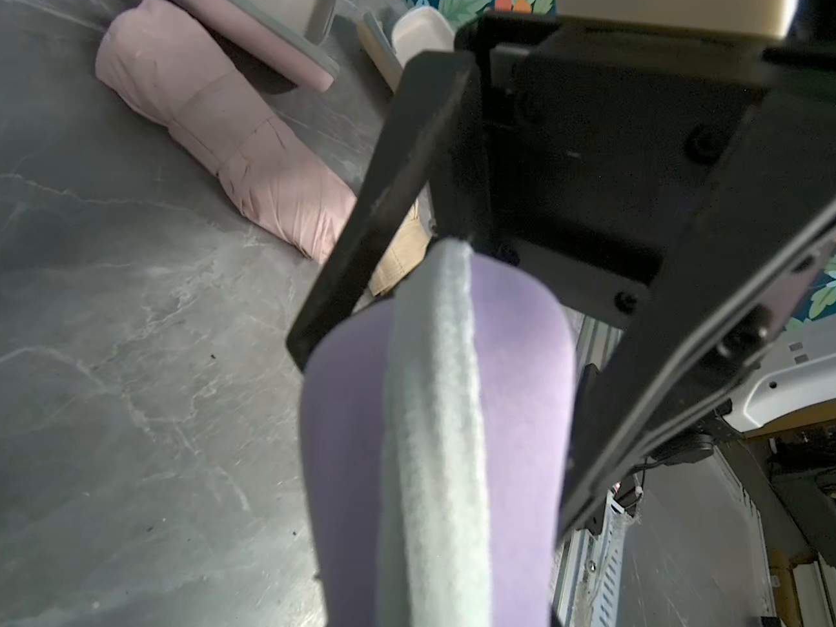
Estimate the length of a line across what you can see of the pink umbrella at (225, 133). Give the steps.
Actual span: about 5.7 cm
Opposite edges: (199, 161), (261, 97)
Span in pixels = sqrt((261 - 199)^2 + (161 - 97)^2) = 89 px
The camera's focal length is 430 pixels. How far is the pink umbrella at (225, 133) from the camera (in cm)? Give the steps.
Depth = focal length * actual span / span in pixels = 430 * 5.7 / 89 = 27.5 cm
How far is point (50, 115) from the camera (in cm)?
22.7
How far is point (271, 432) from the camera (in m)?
0.252
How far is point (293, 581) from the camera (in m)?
0.232
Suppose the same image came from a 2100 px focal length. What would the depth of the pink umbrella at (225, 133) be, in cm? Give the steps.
Depth = focal length * actual span / span in pixels = 2100 * 5.7 / 89 = 134.5 cm
